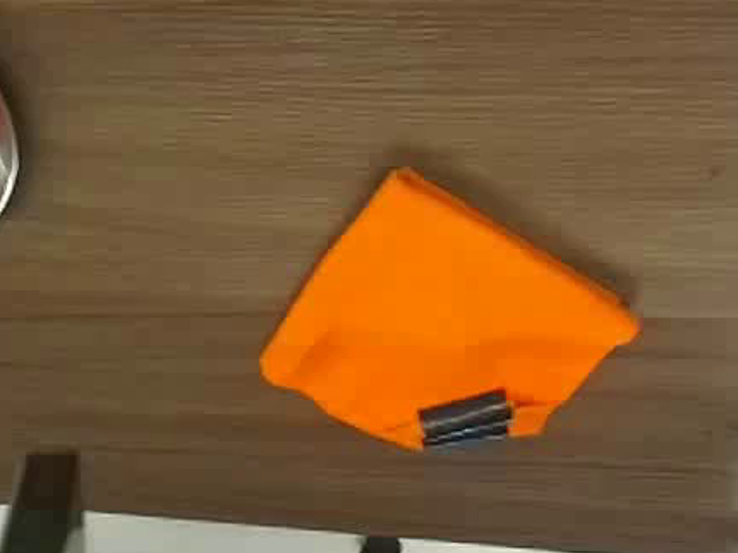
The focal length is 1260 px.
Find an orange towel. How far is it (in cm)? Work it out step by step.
Location: (445, 313)
Opposite edges: (319, 263), (555, 407)
Span in the image = √((555 - 319)² + (407 - 263)²) = 276 px
Physical span ≈ 14.8 cm
Depth = focal length · physical span / span in the image = 1260 · 14.8 / 276 = 67.6 cm
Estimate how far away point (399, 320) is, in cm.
68.6
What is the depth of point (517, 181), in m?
0.648
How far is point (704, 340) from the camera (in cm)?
67.0
